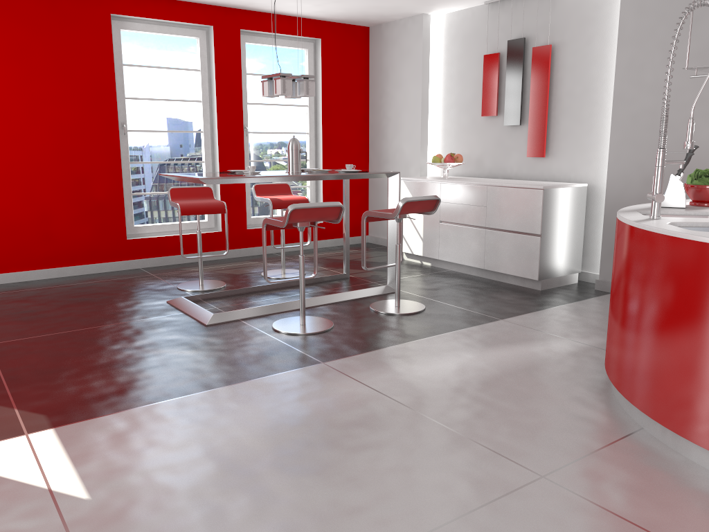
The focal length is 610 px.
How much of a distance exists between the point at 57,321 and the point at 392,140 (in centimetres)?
430

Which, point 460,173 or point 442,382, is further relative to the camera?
point 460,173

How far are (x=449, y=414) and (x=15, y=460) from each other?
1.80 meters

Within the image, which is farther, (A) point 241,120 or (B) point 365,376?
(A) point 241,120

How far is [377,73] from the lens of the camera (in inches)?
288

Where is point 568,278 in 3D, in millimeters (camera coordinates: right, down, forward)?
(1892, 113, 5420)

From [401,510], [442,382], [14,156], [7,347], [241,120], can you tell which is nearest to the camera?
[401,510]

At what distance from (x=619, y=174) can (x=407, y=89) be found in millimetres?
2781

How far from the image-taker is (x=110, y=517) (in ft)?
6.65

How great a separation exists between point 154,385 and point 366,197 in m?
4.93

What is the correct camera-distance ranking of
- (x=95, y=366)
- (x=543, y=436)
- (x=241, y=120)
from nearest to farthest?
1. (x=543, y=436)
2. (x=95, y=366)
3. (x=241, y=120)

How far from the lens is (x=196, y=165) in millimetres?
6481

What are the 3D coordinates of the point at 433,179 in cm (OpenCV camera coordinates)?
(78, -85, 606)

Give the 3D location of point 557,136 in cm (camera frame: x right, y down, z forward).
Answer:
(187, -119, 564)

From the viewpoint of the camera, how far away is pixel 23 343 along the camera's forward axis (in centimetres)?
381

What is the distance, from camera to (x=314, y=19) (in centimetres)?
689

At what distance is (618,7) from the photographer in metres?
5.03

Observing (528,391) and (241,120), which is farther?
(241,120)

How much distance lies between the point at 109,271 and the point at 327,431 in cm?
411

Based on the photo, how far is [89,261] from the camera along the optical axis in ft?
19.3

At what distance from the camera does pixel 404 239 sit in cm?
651

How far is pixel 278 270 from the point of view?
5997 millimetres

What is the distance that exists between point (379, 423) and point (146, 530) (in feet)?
3.59
